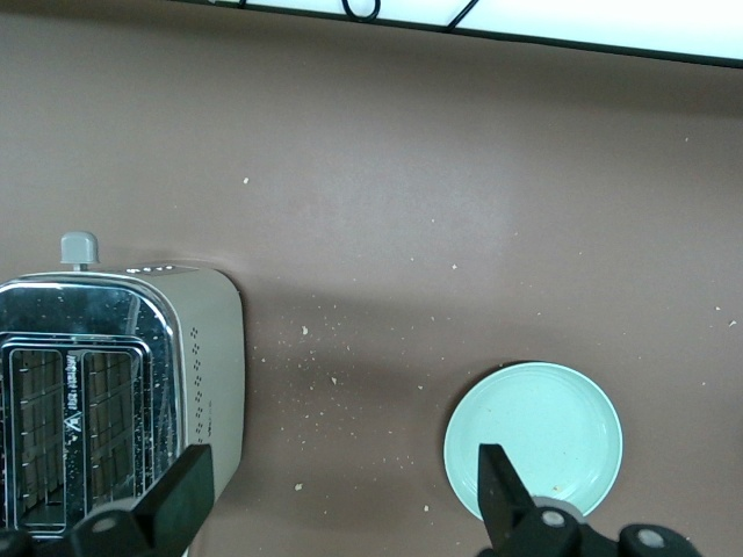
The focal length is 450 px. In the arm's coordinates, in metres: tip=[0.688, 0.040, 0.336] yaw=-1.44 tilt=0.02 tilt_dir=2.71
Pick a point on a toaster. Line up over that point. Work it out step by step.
Toaster: pixel (141, 319)
Where the gripper would land: (370, 305)
Offset right in the picture ~ -0.159 m
Offset up in the picture ~ 0.022 m (as if seen from straight overhead; perspective puts the point's pixel below the landing spot)
Picture right, in the arm's axes = (cos(yaw), sin(yaw)) = (cos(-1.44), sin(-1.44)) = (0.130, -0.991)
Picture up, in the arm's axes = (-sin(yaw), cos(yaw)) = (0.991, 0.130)
Move = offset right * picture right + offset up * picture up = -0.159 * (0.130, -0.991) + 0.022 * (0.991, 0.130) = (0.001, 0.160) m
New position = tip + move = (0.688, 0.040) + (0.001, 0.160) = (0.689, 0.200) m
Distance to move = sqrt(0.001**2 + 0.160**2) = 0.160 m
Lined up before the move (within 0.02 m)? 0.160 >= 0.02, so no
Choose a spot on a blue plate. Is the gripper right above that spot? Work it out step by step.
Blue plate: pixel (550, 417)
Where the gripper would land: (370, 305)
Offset right in the picture ~ 0.203 m
Offset up in the picture ~ -0.132 m
Picture right, in the arm's axes = (cos(yaw), sin(yaw)) = (cos(-1.44), sin(-1.44)) = (0.130, -0.991)
Picture up, in the arm's axes = (-sin(yaw), cos(yaw)) = (0.991, 0.130)
Move = offset right * picture right + offset up * picture up = 0.203 * (0.130, -0.991) + (-0.132) * (0.991, 0.130) = (-0.104, -0.218) m
New position = tip + move = (0.688, 0.040) + (-0.104, -0.218) = (0.584, -0.178) m
Distance to move = sqrt((-0.104)**2 + (-0.218)**2) = 0.242 m
Lined up (within 0.02 m)? 0.242 >= 0.02, so no
